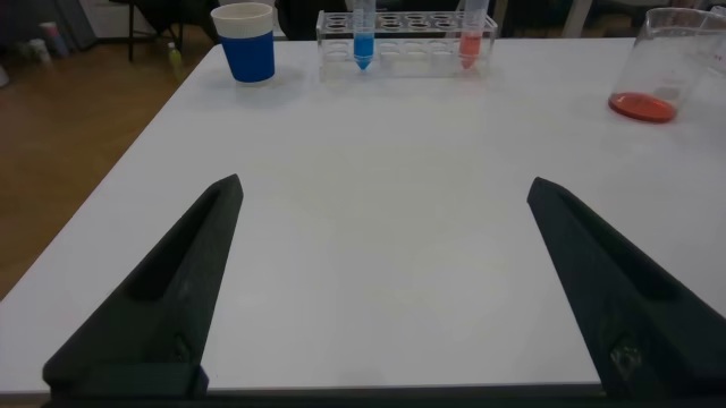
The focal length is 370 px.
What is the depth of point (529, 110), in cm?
45.0
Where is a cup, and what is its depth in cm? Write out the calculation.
Location: (238, 32)
Edges: (221, 43), (272, 42)
Size in the image = sqrt((272 - 221)**2 + (43 - 42)**2) = 51 px
Actual size ~ 6.4 cm
Depth = focal length * actual size / size in the image = 370 * 6.4 / 51 = 46.4 cm
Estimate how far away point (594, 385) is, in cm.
20.6
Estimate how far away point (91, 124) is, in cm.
184.2
